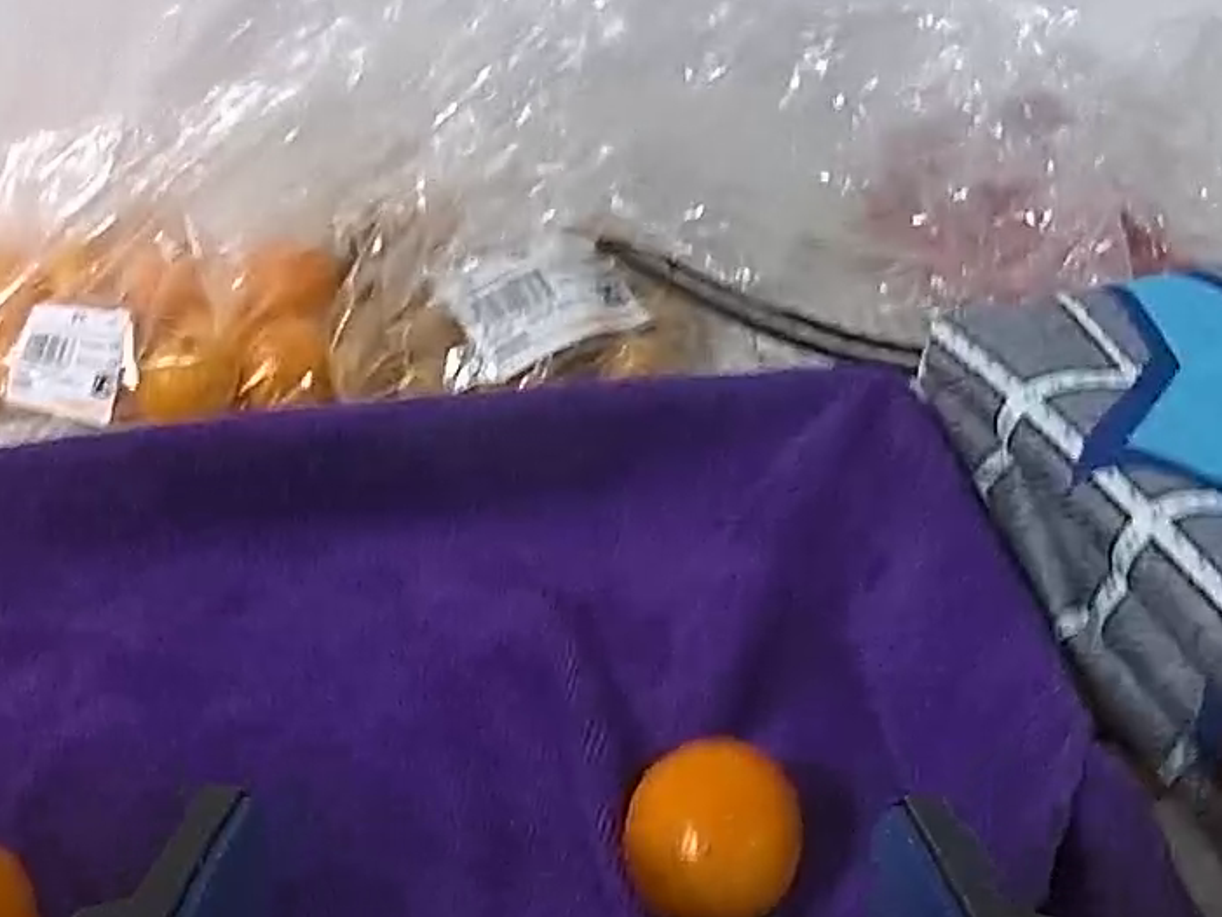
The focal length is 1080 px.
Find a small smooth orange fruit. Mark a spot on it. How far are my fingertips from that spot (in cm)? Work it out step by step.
Where the fingertips would meet: pixel (575, 828), depth: about 12.9 cm
Small smooth orange fruit: pixel (717, 811), depth: about 17.8 cm
Ahead = object depth - fingertip depth = 17.8 - 12.9 = 4.9 cm
Right of the fingertips: about 2.4 cm
Down from the fingertips: about 1.1 cm
Distance = sqrt(ahead^2 + right^2 + down^2) = sqrt(4.9^2 + 2.4^2 + 1.1^2) = 5.6 cm
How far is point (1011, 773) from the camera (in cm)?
17.4
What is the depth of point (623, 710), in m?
0.225
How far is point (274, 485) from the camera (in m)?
0.273
